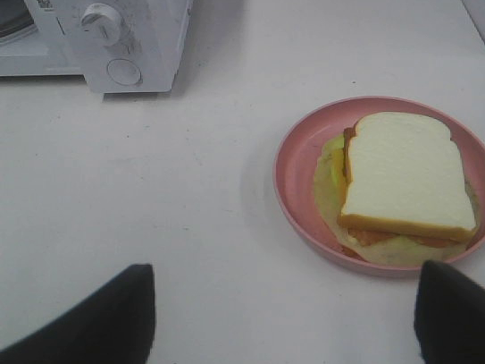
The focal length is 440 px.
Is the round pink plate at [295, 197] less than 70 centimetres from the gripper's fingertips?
Yes.
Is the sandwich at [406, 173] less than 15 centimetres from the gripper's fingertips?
No.
